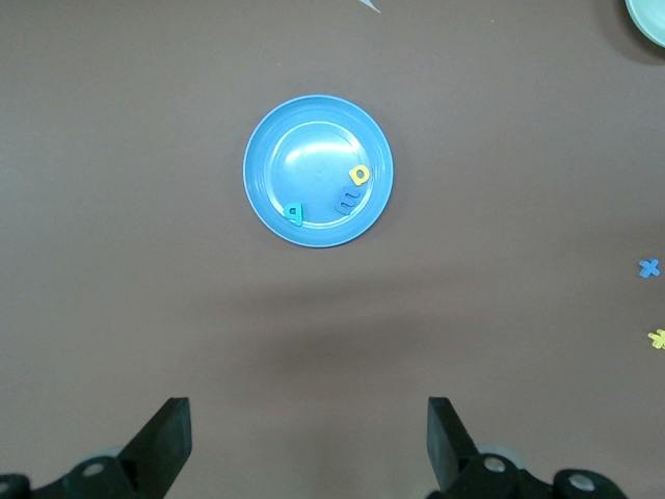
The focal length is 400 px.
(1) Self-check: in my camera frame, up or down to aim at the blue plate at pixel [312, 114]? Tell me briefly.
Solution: Move the hand up.
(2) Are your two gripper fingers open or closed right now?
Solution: They are open, with a wide gap between them.
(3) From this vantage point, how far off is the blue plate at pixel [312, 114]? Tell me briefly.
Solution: It's roughly 53.1 centimetres from the lens.
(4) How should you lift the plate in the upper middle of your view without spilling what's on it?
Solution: Grip the rim and keep it level.
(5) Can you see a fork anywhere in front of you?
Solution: No, there is no fork in view.
